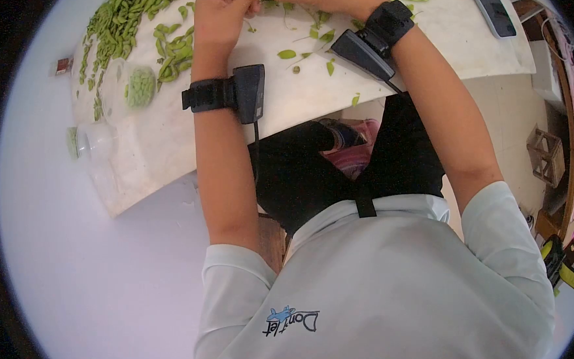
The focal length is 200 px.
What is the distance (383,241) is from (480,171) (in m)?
0.165

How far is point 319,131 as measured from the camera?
26.98 inches

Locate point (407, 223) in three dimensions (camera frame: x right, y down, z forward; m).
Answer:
(0.196, 0.071, 0.281)

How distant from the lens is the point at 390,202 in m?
0.340

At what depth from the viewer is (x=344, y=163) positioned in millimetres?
506

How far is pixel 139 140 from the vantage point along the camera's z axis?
325 millimetres

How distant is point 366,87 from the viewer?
0.692 feet

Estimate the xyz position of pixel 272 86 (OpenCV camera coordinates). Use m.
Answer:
(-0.021, -0.118, 0.236)

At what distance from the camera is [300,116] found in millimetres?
246

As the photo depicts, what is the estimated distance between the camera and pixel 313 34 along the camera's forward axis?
197 mm

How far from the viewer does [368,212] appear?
335mm

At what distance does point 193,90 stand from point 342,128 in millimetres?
590

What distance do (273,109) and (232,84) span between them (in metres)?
0.066

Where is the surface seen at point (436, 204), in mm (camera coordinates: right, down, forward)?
(296, 49, 319)

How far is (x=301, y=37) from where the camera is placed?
202 millimetres

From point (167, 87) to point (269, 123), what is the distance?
196mm
